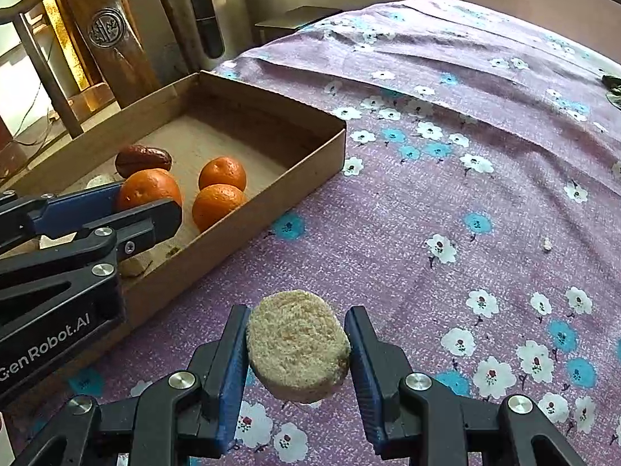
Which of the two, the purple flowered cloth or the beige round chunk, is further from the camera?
The purple flowered cloth is the more distant one.
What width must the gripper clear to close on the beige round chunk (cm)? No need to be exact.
Something like 3 cm.
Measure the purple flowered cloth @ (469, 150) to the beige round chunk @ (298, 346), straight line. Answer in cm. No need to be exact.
I'd say 24 cm.
